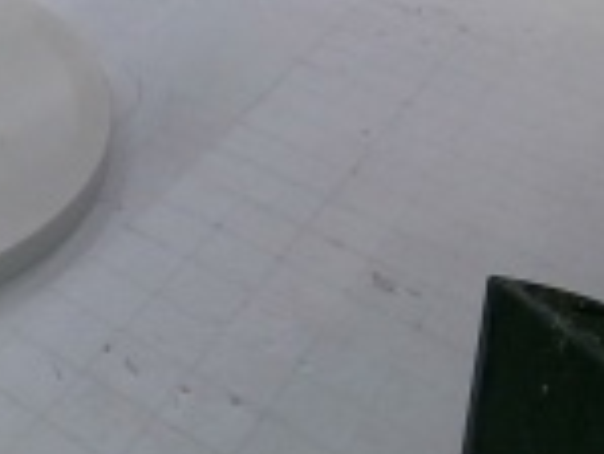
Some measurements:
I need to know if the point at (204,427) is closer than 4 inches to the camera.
No
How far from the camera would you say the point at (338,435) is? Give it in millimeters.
Estimated at 245 millimeters.
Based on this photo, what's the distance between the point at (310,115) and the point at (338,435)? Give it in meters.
Around 0.153 meters, point to point.
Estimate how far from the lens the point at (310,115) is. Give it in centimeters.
The point at (310,115) sits about 36.0 centimeters away.
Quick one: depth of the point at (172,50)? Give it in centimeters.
Looks like 37.4 centimeters.
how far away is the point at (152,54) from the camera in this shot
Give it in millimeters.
I'd say 369 millimeters.
